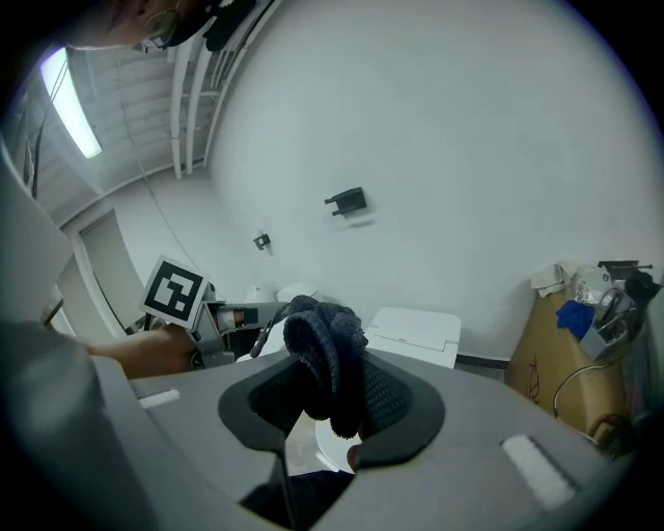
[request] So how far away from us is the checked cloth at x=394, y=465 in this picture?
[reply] Can't see any checked cloth.
[request] Need depth of the cloth at x=324, y=358 from the camera.
[reply] 8.5 cm.
